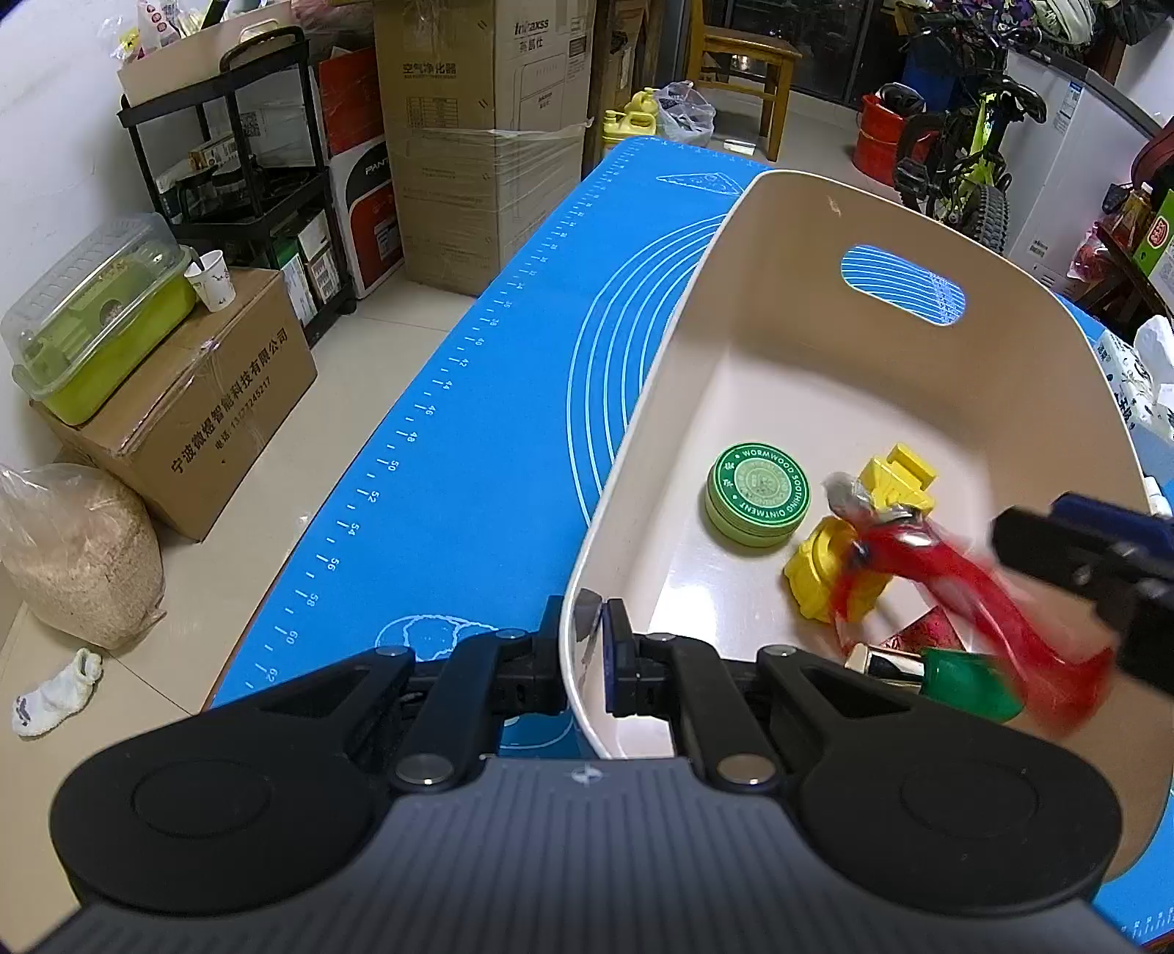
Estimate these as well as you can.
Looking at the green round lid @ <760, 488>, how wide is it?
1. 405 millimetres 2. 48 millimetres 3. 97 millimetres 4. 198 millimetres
2. 48 millimetres
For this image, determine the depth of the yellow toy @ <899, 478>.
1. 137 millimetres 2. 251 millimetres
2. 251 millimetres
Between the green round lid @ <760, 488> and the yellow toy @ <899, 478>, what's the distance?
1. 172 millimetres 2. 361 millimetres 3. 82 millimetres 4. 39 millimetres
3. 82 millimetres
